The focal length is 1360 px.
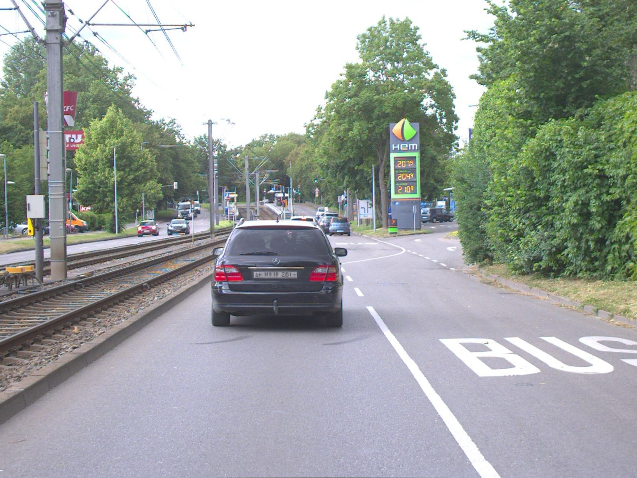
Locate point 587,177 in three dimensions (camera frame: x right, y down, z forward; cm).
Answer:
(503, -114, 2548)

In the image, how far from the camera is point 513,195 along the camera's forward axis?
29583 millimetres

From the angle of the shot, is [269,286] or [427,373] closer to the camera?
[427,373]

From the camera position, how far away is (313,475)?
8068 millimetres

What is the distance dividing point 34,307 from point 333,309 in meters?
6.85

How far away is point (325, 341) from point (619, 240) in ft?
33.7

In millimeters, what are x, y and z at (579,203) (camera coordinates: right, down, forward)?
(4910, -659, 25713)

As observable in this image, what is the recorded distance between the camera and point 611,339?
16.8 metres

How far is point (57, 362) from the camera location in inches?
526

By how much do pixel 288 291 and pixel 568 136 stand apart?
35.6 feet

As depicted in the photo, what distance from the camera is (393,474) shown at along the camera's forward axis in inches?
322

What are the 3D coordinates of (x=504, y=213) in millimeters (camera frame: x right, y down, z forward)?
(4166, -561, 30576)

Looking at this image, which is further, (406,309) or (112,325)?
(406,309)

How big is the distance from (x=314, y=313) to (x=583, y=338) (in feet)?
11.0

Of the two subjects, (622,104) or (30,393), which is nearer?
(30,393)

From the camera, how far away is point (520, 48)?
29.5 metres

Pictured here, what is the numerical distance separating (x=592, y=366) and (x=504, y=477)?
5.91m

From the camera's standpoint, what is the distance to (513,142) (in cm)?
3007

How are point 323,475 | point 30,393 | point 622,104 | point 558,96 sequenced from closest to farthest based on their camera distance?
point 323,475 < point 30,393 < point 622,104 < point 558,96

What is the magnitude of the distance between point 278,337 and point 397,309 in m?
5.53

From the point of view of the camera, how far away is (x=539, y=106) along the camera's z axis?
92.8ft

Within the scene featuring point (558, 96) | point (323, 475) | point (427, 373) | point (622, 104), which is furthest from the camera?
point (558, 96)

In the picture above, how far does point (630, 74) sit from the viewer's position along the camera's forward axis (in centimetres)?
3095
